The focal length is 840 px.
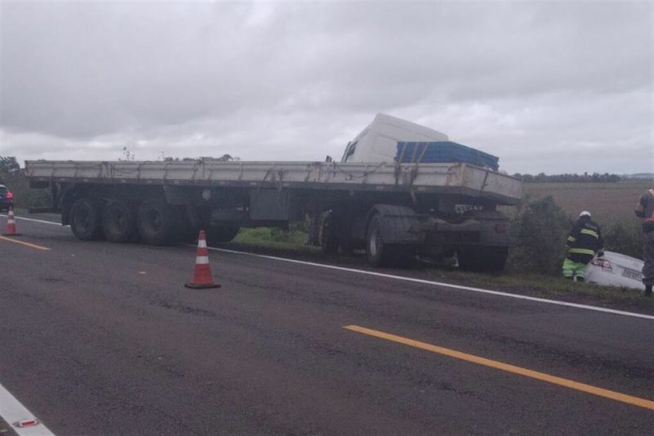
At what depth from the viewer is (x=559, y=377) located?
686 centimetres

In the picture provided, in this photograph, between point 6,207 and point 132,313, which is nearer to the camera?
point 132,313

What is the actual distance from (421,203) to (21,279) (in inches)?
271

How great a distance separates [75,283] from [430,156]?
259 inches

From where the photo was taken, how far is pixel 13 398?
6.57 m

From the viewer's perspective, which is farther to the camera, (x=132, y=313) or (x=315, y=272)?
(x=315, y=272)

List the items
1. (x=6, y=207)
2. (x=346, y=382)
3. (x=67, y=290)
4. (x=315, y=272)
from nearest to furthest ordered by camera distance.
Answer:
(x=346, y=382)
(x=67, y=290)
(x=315, y=272)
(x=6, y=207)

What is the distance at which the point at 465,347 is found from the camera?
7.93m

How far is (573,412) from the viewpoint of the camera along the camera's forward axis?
5.94m

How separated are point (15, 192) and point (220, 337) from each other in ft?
139

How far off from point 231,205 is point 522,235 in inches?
255

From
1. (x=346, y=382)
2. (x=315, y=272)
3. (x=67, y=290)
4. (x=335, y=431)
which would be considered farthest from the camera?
(x=315, y=272)

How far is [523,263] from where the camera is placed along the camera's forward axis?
55.4 ft

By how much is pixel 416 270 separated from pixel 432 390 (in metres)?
8.15

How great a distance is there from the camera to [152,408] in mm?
6199

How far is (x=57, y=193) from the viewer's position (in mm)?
22875

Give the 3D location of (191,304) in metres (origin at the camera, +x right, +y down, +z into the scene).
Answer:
(-1.68, 1.08, 10.49)

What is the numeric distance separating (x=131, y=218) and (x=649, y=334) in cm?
1444

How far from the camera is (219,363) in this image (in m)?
7.46

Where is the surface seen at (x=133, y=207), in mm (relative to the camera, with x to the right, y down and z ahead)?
(-4787, -268, 20797)

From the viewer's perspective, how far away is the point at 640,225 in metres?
18.0

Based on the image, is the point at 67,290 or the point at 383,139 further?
the point at 383,139

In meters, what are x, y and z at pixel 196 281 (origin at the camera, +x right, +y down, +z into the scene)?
(-1.86, 0.91, 11.97)
